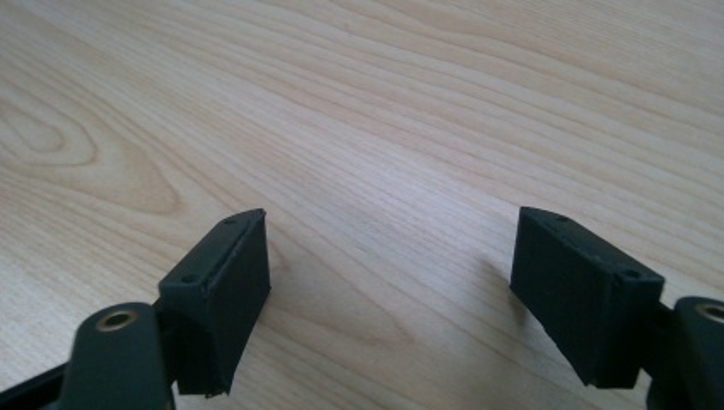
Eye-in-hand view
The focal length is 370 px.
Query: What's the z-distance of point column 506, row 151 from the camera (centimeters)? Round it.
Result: 13 cm or so.
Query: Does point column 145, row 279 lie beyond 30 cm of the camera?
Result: no
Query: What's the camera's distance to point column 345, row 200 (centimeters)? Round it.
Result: 12 cm.
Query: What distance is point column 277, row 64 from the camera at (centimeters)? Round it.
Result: About 15 cm from the camera.
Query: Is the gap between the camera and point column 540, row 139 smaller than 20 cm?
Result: yes
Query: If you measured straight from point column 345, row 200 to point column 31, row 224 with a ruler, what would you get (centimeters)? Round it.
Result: I'd say 10 cm.
